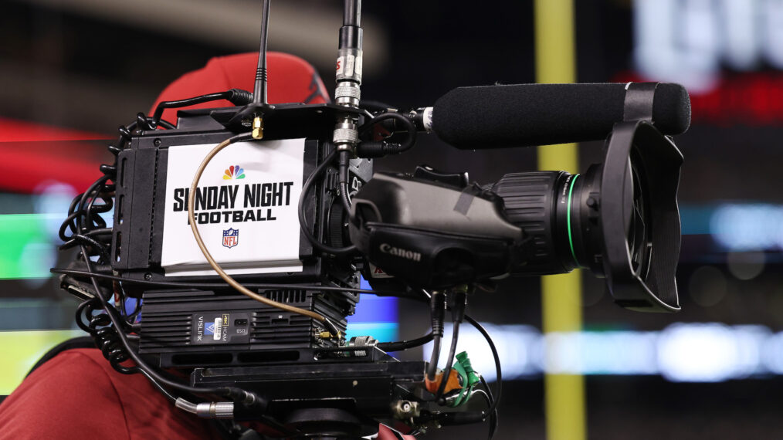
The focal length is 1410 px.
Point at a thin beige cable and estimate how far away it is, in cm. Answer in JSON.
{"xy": [216, 265], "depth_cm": 123.9}
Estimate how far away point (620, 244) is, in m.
1.116
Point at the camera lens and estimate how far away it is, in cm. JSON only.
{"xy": [605, 218], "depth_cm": 112.0}
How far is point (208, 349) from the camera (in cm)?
125.3
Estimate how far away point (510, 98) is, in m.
1.217
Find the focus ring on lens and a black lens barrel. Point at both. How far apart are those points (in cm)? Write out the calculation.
Focus ring on lens: at (534, 218), depth ≈ 118.5 cm
Black lens barrel: at (554, 219), depth ≈ 118.6 cm
Difference across the image ≈ 1.7 cm
Depth difference = 118.6 - 118.5 = 0.1 cm
Straight-line distance = √(difference across the image² + depth difference²) = √(1.7² + 0.1²) = 1.7 cm
